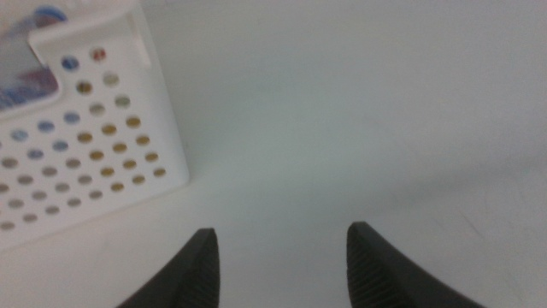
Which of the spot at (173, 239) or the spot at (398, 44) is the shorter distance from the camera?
The spot at (173, 239)
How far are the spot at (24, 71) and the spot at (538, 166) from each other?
32.7 cm
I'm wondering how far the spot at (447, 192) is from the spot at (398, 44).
21.4 cm
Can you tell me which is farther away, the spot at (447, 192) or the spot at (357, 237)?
The spot at (447, 192)
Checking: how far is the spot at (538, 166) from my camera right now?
26.9 cm
